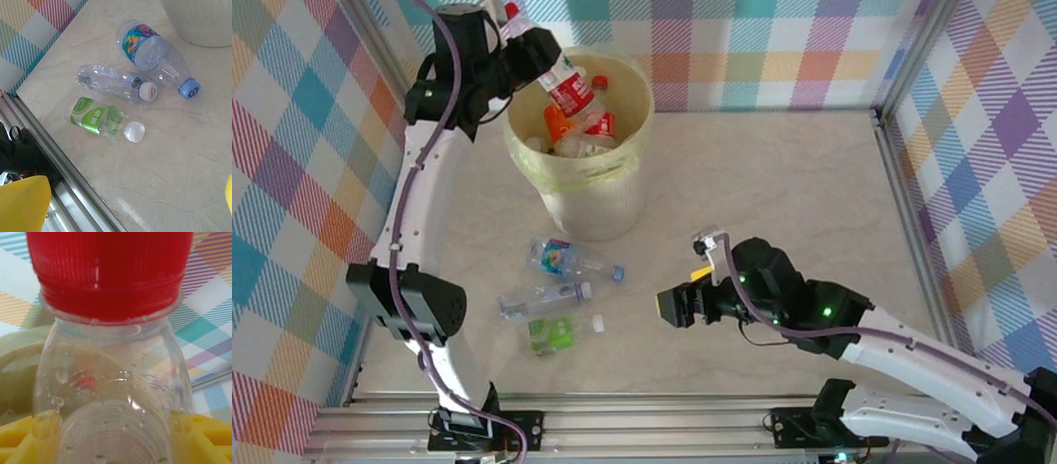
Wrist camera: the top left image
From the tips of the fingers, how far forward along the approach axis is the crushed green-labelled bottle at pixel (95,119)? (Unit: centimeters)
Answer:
23.2
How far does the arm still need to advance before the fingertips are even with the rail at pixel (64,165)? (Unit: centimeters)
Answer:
24.8
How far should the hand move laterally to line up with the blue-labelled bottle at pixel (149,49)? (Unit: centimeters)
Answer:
2.3 right
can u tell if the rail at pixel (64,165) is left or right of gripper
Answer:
left
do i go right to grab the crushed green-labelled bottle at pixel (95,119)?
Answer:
no
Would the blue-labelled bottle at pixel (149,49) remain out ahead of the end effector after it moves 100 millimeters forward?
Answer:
yes
